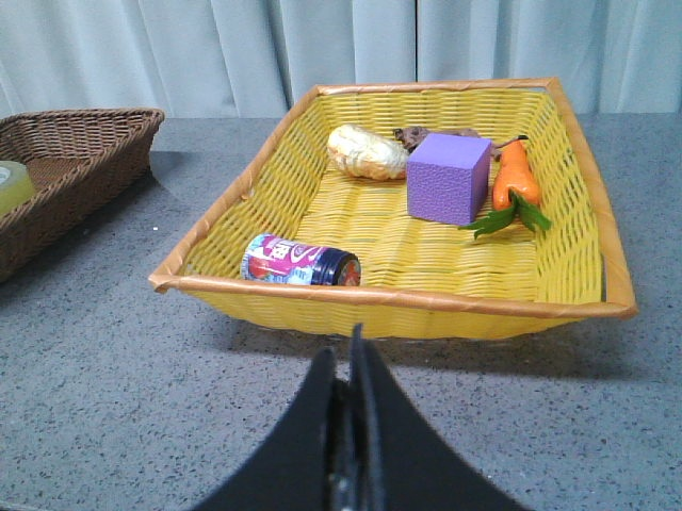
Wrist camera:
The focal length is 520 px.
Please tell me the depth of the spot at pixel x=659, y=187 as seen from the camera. 20.5 in
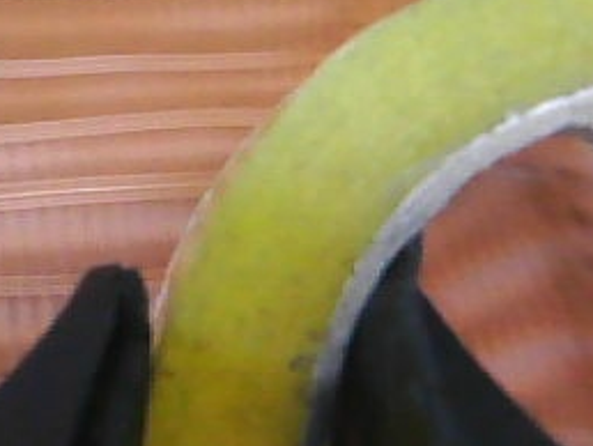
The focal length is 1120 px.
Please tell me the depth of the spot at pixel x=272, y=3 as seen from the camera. 12.6 in
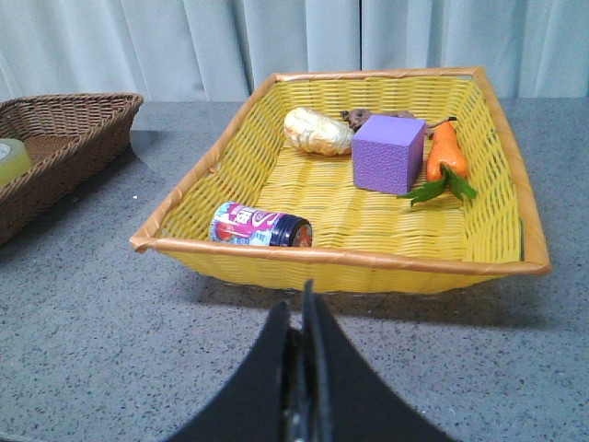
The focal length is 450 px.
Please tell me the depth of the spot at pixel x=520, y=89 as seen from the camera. 27.4 in
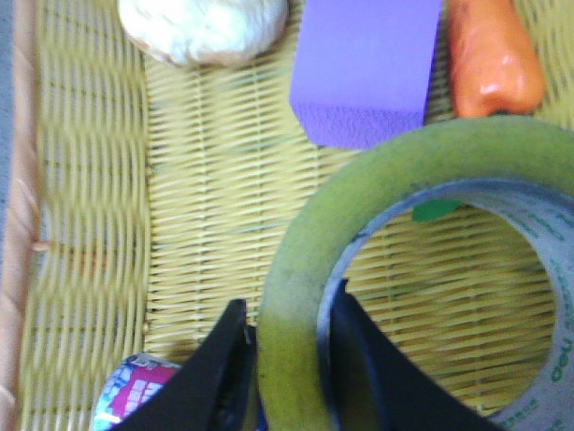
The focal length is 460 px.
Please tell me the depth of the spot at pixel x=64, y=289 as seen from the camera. 9.4 in
